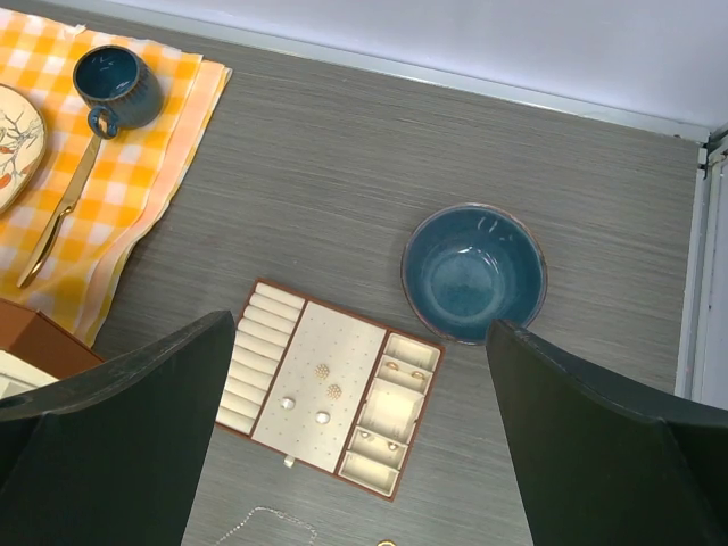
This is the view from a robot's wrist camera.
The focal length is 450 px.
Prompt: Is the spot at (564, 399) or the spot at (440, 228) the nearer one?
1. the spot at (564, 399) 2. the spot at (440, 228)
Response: 1. the spot at (564, 399)

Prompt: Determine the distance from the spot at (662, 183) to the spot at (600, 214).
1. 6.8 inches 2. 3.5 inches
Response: 2. 3.5 inches

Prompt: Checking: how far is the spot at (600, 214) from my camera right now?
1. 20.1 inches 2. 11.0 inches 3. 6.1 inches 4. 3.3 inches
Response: 1. 20.1 inches

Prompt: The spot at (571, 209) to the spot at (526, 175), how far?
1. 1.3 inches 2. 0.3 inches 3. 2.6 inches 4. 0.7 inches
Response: 3. 2.6 inches

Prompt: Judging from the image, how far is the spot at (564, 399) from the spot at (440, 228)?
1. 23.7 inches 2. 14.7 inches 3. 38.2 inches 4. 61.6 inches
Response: 2. 14.7 inches

